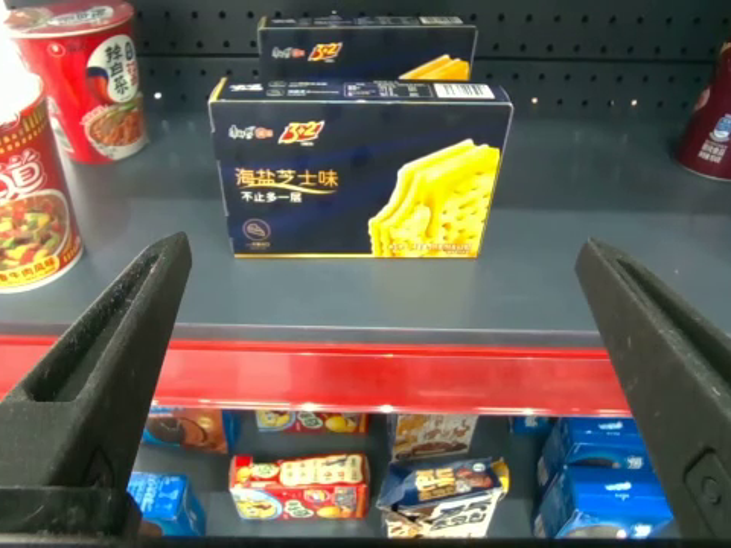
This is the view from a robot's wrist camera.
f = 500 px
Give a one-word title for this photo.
Snacks

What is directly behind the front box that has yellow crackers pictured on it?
another similar dark box

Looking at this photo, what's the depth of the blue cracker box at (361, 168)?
about 11.0 inches

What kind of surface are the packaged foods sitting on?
dark gray store shelves

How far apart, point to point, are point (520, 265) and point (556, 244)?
about 1.5 inches

